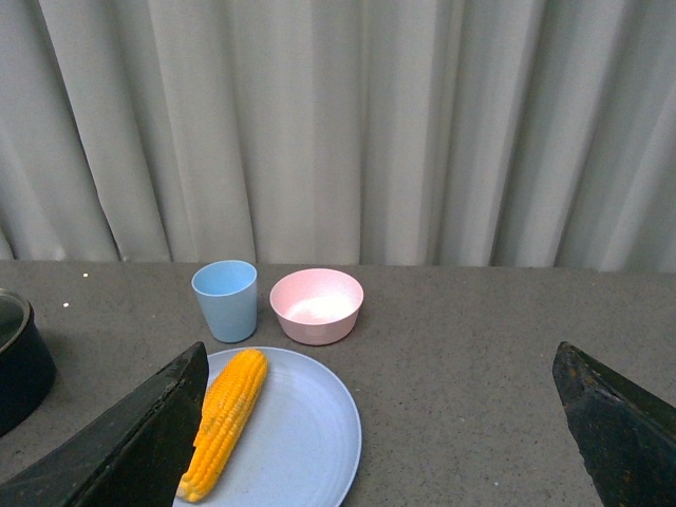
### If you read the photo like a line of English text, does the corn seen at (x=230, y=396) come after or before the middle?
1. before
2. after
1

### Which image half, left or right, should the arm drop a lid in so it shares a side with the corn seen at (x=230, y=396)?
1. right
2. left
2

